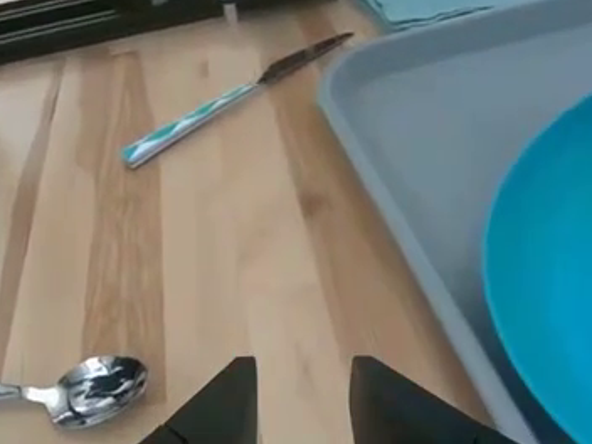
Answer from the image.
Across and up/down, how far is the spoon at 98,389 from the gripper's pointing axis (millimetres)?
Left: 83 mm, down: 82 mm
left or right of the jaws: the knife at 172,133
Left
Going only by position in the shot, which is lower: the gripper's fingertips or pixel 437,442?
Pixel 437,442
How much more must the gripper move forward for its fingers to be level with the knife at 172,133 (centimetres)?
32 cm
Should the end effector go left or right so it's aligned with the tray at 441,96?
Right
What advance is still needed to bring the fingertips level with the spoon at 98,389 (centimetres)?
13 cm
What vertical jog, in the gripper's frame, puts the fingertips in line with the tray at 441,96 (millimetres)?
Up: 44 mm
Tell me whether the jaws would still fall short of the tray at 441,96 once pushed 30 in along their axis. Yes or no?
No
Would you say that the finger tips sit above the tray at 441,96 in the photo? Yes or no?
No
